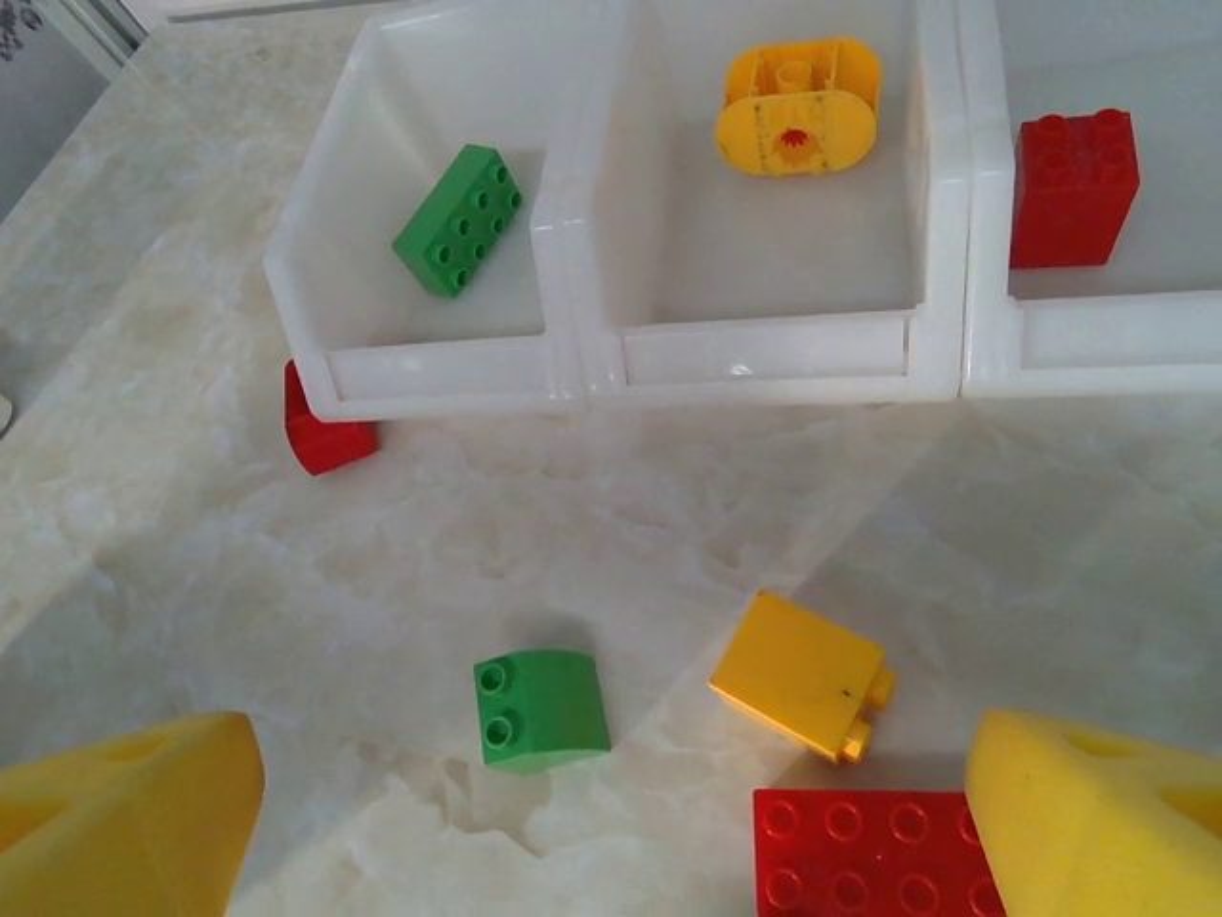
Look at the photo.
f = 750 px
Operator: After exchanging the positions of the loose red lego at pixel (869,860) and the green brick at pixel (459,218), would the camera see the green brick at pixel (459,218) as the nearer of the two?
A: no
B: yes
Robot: B: yes
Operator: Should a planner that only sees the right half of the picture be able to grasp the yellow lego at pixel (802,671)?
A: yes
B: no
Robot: A: yes
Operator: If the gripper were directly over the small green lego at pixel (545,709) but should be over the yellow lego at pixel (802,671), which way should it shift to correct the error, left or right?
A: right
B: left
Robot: A: right
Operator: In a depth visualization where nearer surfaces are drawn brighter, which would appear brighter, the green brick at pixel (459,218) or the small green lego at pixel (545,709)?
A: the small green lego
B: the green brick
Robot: A: the small green lego
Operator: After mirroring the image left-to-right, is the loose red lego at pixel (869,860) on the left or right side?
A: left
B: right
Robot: A: left
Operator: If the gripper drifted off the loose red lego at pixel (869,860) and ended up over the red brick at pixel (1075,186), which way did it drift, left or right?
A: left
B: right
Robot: B: right
